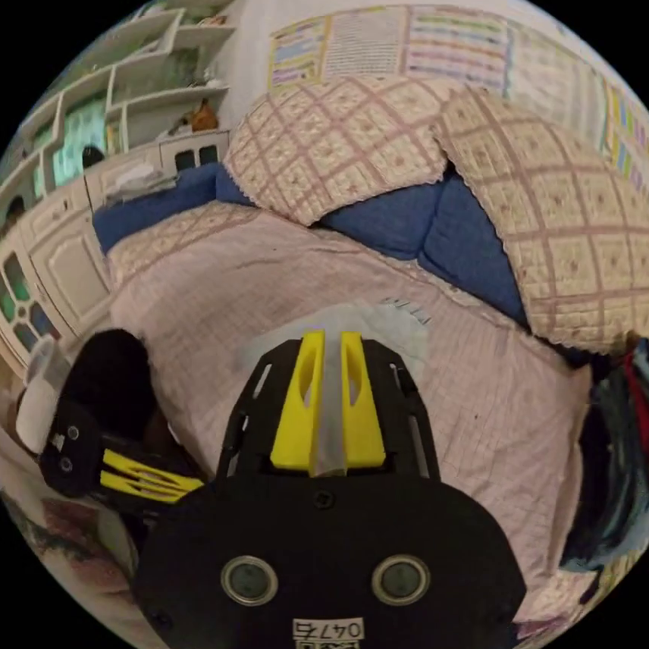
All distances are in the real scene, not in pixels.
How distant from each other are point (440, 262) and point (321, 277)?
1.094ft

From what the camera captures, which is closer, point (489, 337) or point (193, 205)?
point (489, 337)

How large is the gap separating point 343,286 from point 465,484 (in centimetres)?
44.0

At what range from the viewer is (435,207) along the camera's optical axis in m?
0.501

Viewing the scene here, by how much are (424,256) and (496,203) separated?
25.9cm

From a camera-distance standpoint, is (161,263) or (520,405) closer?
(520,405)

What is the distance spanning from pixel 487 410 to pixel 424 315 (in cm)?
23.2

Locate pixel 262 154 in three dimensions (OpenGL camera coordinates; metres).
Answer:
(-0.254, 0.672, -0.674)

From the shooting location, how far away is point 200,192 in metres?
0.888

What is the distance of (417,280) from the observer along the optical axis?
515 millimetres

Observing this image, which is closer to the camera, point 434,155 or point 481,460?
point 481,460

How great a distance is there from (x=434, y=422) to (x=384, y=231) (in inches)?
20.06

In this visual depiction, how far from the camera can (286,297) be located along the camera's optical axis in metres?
0.442

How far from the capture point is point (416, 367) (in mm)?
327

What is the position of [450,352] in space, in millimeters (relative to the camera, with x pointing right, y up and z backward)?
(243, -53, -361)

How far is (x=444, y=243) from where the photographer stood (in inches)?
19.40

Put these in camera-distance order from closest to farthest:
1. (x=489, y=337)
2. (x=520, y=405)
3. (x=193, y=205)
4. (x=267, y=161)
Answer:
1. (x=520, y=405)
2. (x=489, y=337)
3. (x=267, y=161)
4. (x=193, y=205)

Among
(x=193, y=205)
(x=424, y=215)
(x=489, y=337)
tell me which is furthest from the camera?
(x=193, y=205)

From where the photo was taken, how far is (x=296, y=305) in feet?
1.402

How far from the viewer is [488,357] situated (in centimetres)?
35.1

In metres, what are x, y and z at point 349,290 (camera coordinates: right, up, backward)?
(0.055, 0.078, -0.471)

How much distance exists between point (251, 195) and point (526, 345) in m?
1.058

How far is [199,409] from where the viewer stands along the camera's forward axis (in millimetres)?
271
